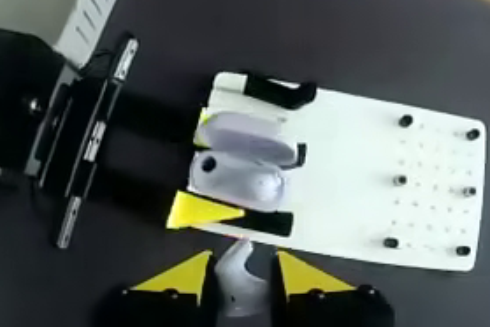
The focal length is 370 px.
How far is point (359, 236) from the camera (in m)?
0.326
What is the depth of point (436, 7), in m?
0.402
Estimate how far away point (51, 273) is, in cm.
32.7
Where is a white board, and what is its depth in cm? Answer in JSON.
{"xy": [350, 204], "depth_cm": 33.5}
